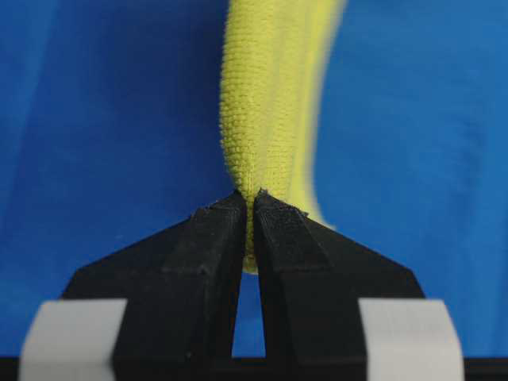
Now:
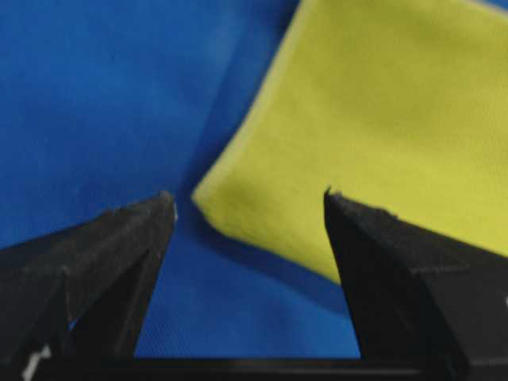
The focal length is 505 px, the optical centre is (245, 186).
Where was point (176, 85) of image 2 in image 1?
out of view
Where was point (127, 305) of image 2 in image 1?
on the gripper
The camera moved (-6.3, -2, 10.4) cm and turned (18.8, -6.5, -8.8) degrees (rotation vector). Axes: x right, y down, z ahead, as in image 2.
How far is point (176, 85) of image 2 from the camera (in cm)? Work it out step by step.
In image 1: out of view, so can't triangulate
Depth by eye ≈ 20.2 cm
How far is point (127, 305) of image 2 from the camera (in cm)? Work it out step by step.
In image 1: it moves with the camera, so can't triangulate
Depth by eye ≈ 12.6 cm
